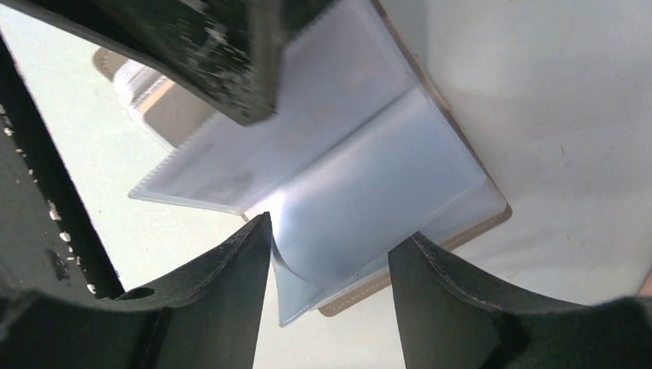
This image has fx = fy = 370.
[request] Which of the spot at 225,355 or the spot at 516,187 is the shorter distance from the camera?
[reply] The spot at 225,355
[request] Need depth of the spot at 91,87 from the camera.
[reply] About 15.5cm
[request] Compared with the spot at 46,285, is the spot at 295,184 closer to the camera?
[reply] Yes
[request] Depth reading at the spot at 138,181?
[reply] About 17.3cm
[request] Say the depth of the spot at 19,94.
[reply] About 15.8cm
